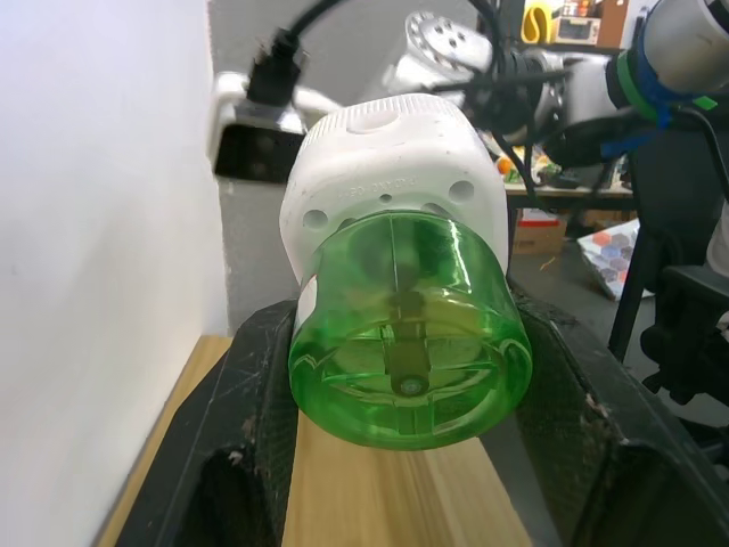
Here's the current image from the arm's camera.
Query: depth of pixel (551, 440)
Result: 7.0 centimetres
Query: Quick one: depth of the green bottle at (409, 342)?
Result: 7.3 centimetres
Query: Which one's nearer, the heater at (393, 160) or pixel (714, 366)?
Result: the heater at (393, 160)
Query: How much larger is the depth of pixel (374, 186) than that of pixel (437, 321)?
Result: 2.2 centimetres
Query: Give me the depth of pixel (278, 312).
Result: 8.6 centimetres
